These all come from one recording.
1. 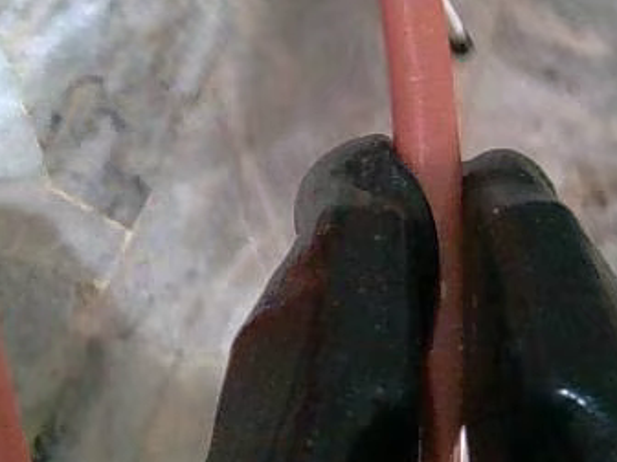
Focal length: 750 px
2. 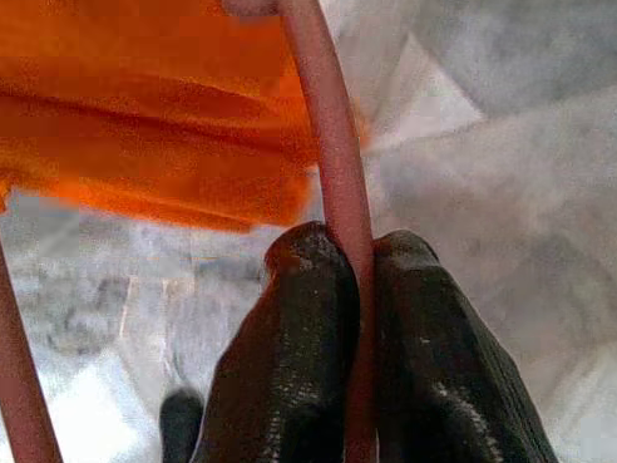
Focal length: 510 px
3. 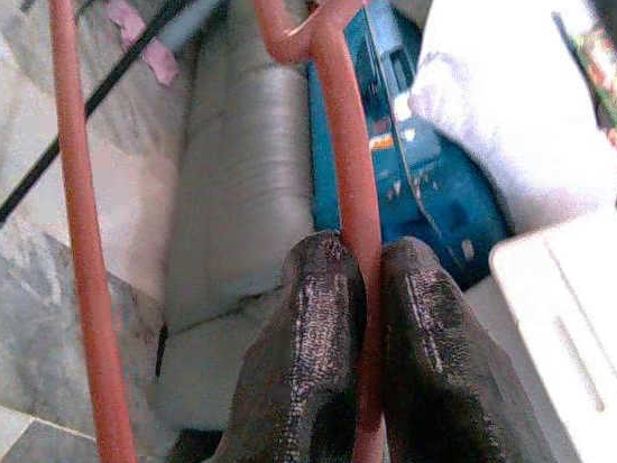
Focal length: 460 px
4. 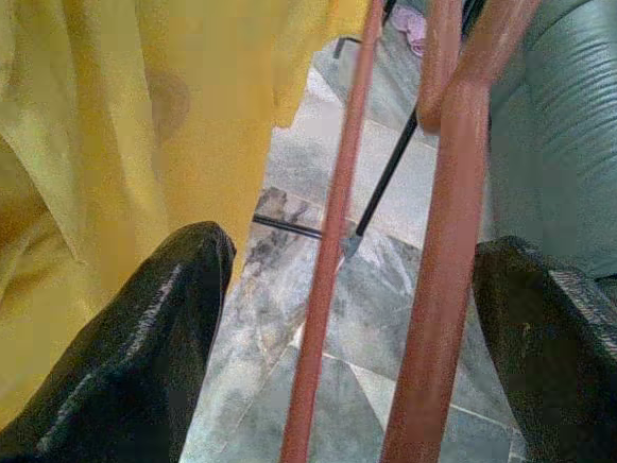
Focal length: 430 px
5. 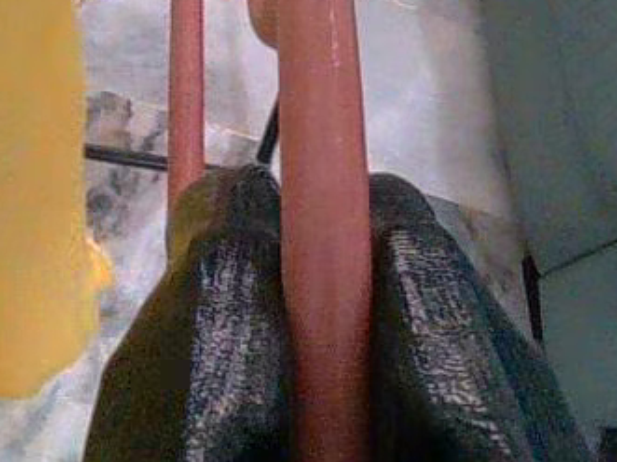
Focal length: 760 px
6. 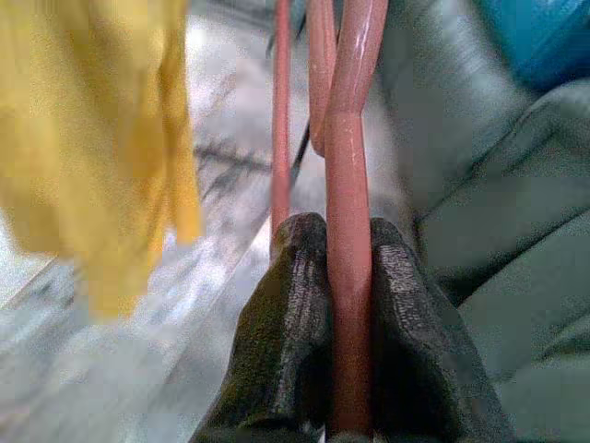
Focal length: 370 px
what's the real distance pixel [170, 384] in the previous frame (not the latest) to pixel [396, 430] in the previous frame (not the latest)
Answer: approximately 1.9 cm
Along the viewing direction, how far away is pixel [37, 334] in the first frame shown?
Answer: approximately 70.0 cm
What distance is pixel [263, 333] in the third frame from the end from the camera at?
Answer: approximately 79.3 cm
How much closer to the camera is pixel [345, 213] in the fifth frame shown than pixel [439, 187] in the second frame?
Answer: 61.8 cm
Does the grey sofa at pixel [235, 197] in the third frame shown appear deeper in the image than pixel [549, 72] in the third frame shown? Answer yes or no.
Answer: yes
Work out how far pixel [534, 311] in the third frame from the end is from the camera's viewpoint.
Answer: approximately 7.5 cm
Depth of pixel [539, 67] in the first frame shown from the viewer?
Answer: approximately 100.8 cm
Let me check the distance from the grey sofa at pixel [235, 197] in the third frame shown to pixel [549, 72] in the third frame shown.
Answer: approximately 54.1 cm
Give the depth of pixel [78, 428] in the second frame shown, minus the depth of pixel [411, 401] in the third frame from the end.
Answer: 68.3 cm
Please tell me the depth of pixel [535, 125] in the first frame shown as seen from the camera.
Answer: approximately 97.5 cm
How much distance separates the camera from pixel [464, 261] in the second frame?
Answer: approximately 67.5 cm
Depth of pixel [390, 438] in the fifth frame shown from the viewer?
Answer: approximately 6.4 cm
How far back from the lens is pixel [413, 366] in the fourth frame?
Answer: approximately 8.1 cm
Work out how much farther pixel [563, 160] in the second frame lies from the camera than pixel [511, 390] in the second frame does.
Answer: approximately 59.5 cm
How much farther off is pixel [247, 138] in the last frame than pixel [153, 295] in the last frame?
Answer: approximately 30.5 cm
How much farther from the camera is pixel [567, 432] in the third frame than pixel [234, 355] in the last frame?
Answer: 52.3 cm
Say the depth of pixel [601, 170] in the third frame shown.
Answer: approximately 69.6 cm
